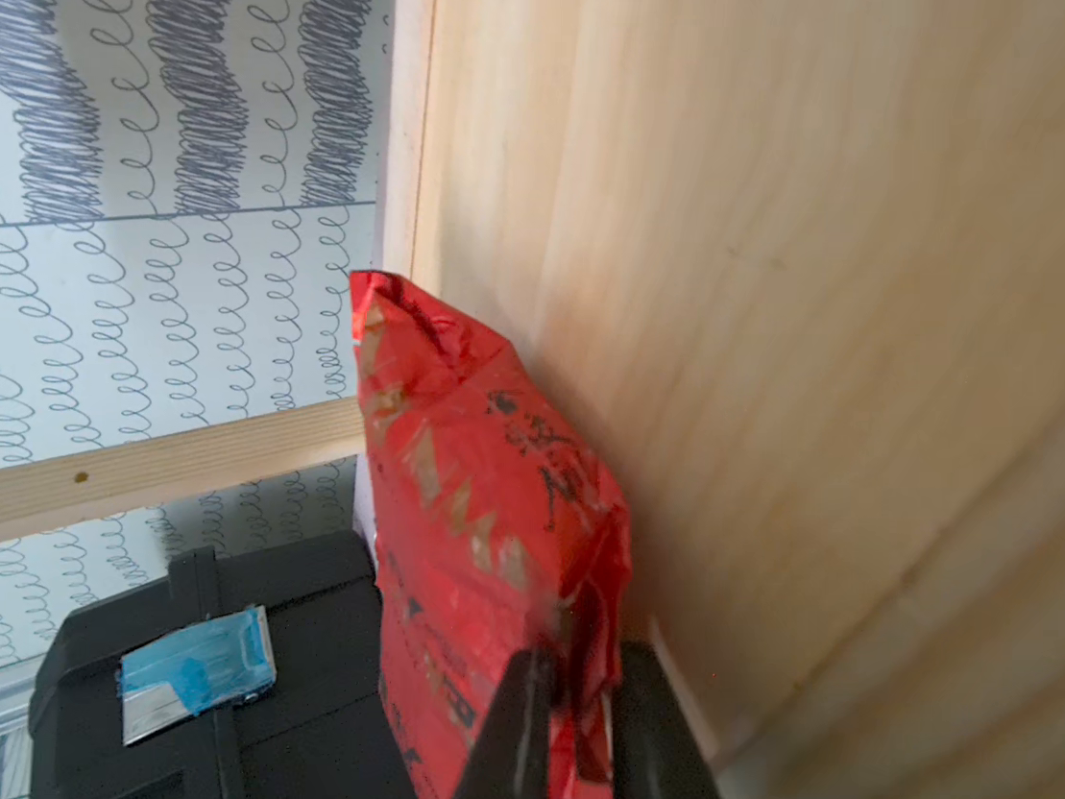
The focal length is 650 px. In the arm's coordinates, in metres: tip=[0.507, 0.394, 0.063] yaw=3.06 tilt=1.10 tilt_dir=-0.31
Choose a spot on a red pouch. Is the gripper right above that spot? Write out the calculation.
Red pouch: pixel (490, 510)
Where the gripper would land: (665, 644)
Offset right in the picture ≈ -0.011 m
Offset up in the picture ≈ 0.022 m
Picture right, in the arm's axes = (cos(yaw), sin(yaw)) = (cos(3.06), sin(3.06)) = (-0.997, 0.082)
Picture up, in the arm's axes = (-sin(yaw), cos(yaw)) = (-0.082, -0.997)
Move = offset right × picture right + offset up × picture up = -0.011 × (-0.997, 0.082) + 0.022 × (-0.082, -0.997) = (0.009, -0.023) m
Goal = tip + move = (0.507, 0.394) + (0.009, -0.023) = (0.516, 0.371) m
Distance to move = √(0.009² + (-0.023)²) = 0.025 m
Lined up (within 0.02 m)? 0.025 ≥ 0.02, so no
